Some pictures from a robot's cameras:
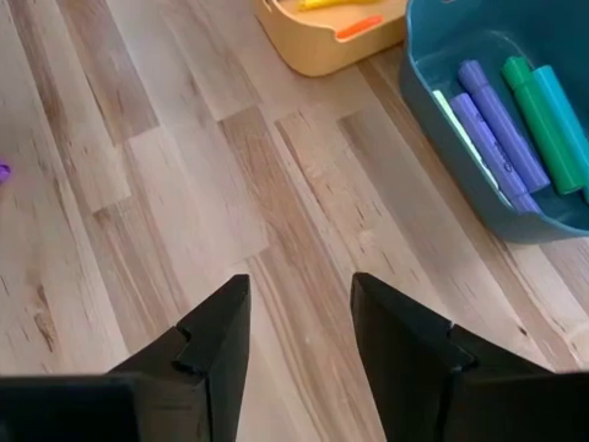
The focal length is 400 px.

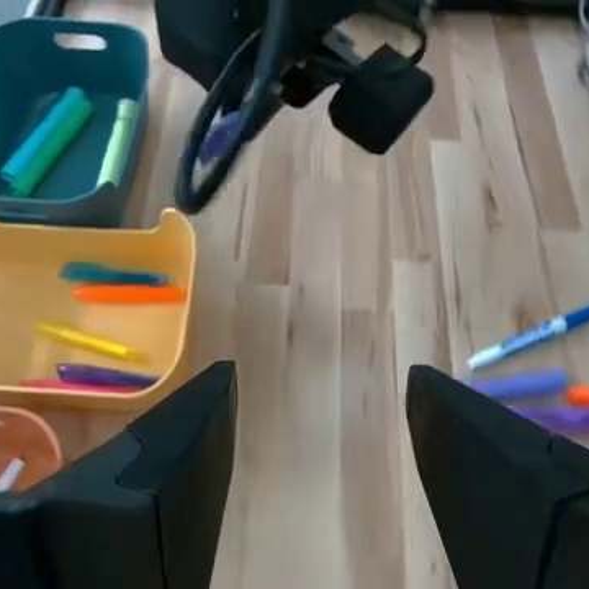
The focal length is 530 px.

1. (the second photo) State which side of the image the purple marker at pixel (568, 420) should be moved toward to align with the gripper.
Left
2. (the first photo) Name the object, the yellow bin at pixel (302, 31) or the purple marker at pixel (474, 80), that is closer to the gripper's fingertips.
The yellow bin
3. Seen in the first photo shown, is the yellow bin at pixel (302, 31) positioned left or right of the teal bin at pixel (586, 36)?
Left
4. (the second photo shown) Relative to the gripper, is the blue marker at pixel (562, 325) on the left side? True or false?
False
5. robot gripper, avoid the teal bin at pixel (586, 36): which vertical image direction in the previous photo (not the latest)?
Down
